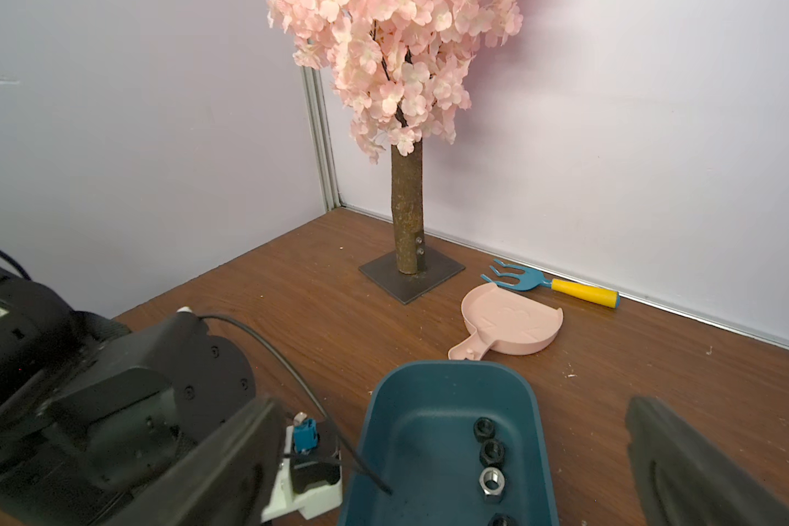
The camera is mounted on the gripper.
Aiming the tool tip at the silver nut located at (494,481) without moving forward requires 1.8 inches to the right and 11.7 inches down.
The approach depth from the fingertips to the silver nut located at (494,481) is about 6.1 inches.
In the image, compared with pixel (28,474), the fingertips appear higher.
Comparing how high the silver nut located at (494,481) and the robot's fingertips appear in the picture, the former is lower.
